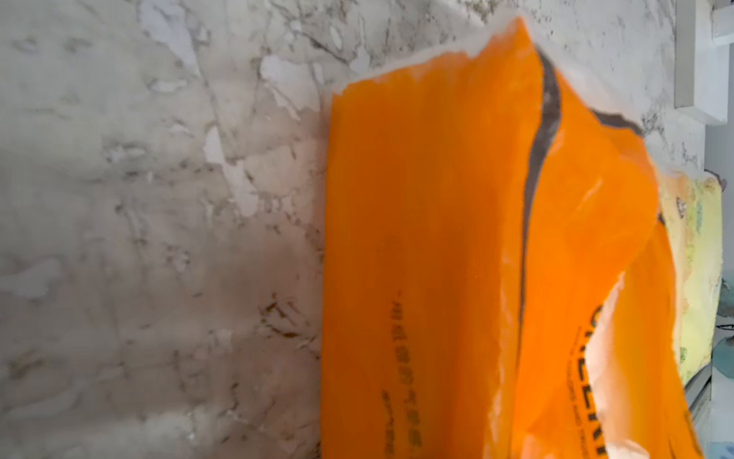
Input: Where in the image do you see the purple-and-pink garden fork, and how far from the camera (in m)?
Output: purple-and-pink garden fork not visible
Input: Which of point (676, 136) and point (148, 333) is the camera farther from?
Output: point (676, 136)
